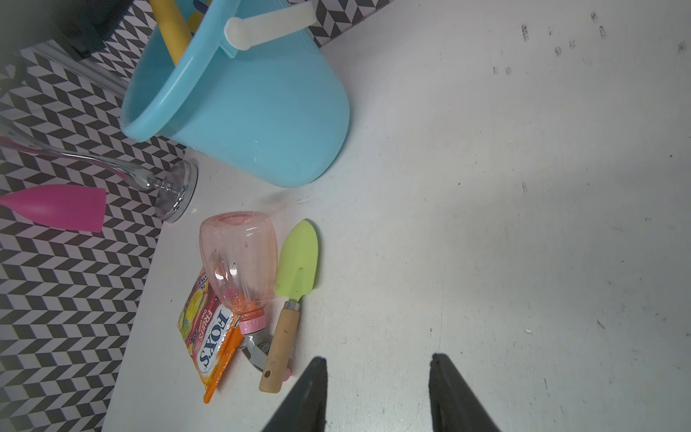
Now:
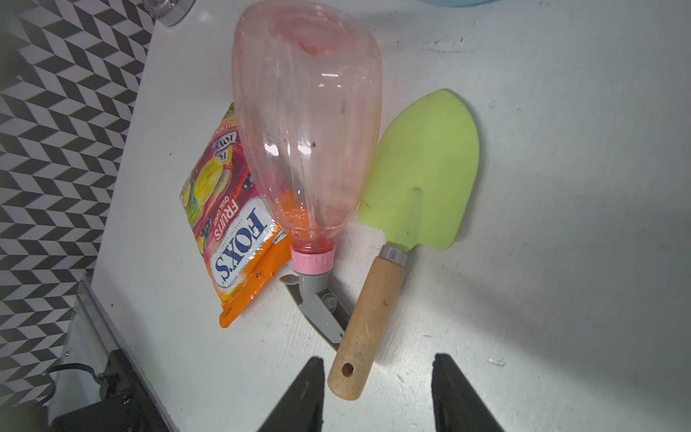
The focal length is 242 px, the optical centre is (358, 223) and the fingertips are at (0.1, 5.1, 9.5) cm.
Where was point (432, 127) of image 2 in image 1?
[300, 237]
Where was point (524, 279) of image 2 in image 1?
[347, 293]
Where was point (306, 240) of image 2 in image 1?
[245, 312]
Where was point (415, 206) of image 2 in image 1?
[300, 277]
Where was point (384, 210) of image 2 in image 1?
[286, 284]
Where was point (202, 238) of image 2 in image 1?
[191, 344]
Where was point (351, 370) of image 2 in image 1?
[269, 373]
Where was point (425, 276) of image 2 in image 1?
[309, 312]
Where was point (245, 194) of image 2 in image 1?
[215, 304]
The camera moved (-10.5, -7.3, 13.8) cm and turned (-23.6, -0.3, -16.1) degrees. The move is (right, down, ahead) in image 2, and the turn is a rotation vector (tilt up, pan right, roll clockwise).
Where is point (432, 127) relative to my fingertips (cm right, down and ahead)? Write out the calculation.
Same point in image 1: (300, 237)
Lens distortion: small
With the camera's turn undone = (300, 237) rotated by (23.6, 0.3, 16.1) degrees = (310, 116)
Shift in x = 310 − 432 = -122 px
Pixels from centre = 310 − 358 = -48 px
Depth = (focal length × move right − pixels from centre × move ahead) / shift = (242 × (-10.5) − (-48) × 13.8) / (-122) = (-2541 − (-662.4)) / (-122) = -1878.6 / (-122) = 15.4 cm
Right of the camera ≈ 4.7 cm
Down from the camera ≈ -5.7 cm
Offset = (right, down, depth) − fingertips = (4.7, -5.7, 15.4) − (0.1, 5.1, 9.5) = (4.6, -10.8, 5.9) cm
Between the fingers? no
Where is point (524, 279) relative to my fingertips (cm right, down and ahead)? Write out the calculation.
Same point in image 1: (347, 293)
Lens distortion: small
With the camera's turn undone = (347, 293) rotated by (23.6, 0.3, 16.1) degrees = (344, 187)
Shift in x = 344 − 524 = -180 px
Pixels from centre = 344 − 358 = -14 px
Depth = (focal length × move right − pixels from centre × move ahead) / shift = (242 × (-10.5) − (-14) × 13.8) / (-180) = (-2541 − (-193.2)) / (-180) = -2347.8 / (-180) = 13.0 cm
Right of the camera ≈ 8.9 cm
Down from the camera ≈ 2.8 cm
Offset = (right, down, depth) − fingertips = (8.9, 2.8, 13.0) − (0.1, 5.1, 9.5) = (8.8, -2.3, 3.5) cm
Between the fingers? no
